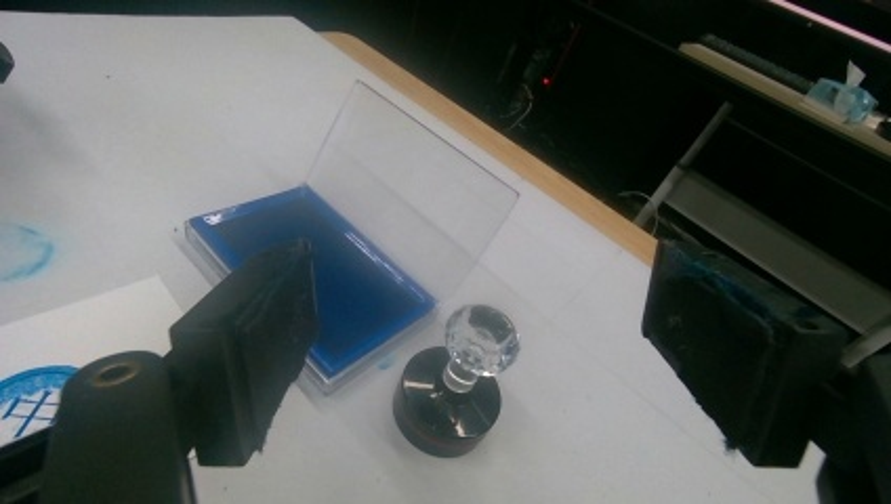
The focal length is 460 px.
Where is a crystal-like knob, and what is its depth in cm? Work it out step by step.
Position in the image: (480, 330)
Edges: (448, 348), (517, 348)
Size in the image = 517 − 448 = 69 px
True size ≈ 3.1 cm
Distance from the camera = focal length × true size ÷ size in the image = 460 × 3.1 ÷ 69 = 20.7 cm
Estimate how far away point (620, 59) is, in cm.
175.5
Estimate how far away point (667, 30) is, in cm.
114.3
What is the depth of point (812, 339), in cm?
6.4
